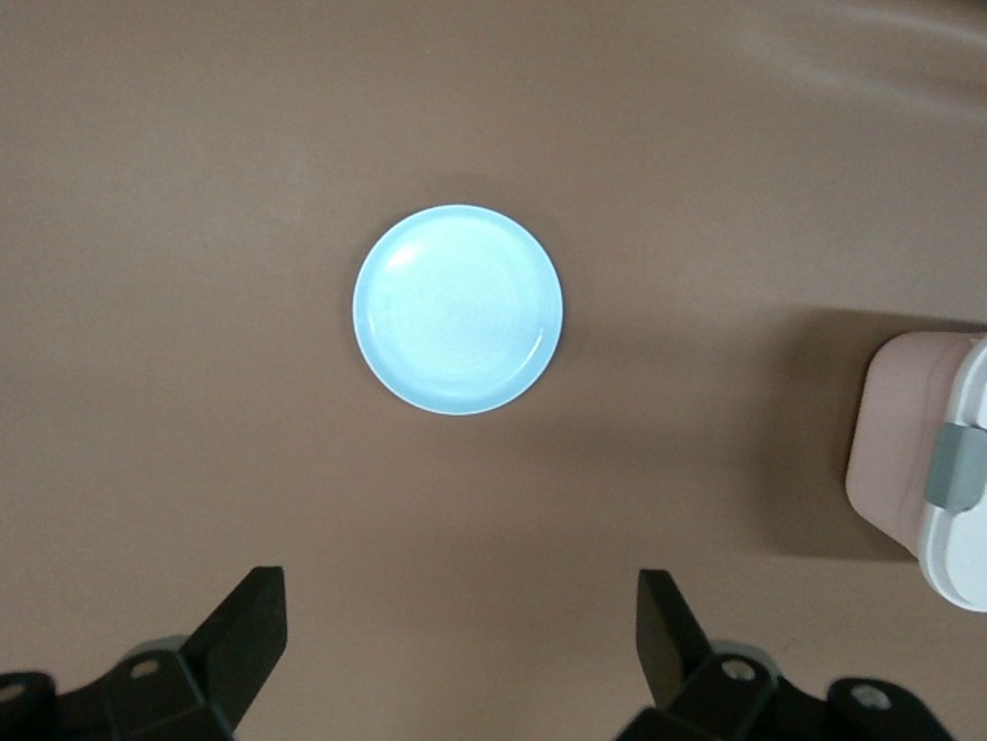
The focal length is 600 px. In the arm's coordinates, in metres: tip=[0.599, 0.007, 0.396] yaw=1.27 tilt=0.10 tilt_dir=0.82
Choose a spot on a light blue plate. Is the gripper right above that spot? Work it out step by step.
Light blue plate: at (457, 300)
Spot straight below the gripper: (448, 389)
Offset right in the image ≈ 0.010 m
Offset up in the image ≈ 0.082 m
Image right, in the arm's axes = (cos(yaw), sin(yaw)) = (cos(1.27), sin(1.27)) = (0.296, 0.955)
Image up, in the arm's axes = (-sin(yaw), cos(yaw)) = (-0.955, 0.296)
Move = offset right × image right + offset up × image up = 0.010 × (0.296, 0.955) + 0.082 × (-0.955, 0.296) = (-0.075, 0.034) m
Target = tip + move = (0.599, 0.007) + (-0.075, 0.034) = (0.524, 0.041) m
Distance to move = √((-0.075)² + 0.034²) = 0.082 m
Lined up (within 0.02 m)? 0.082 ≥ 0.02, so no
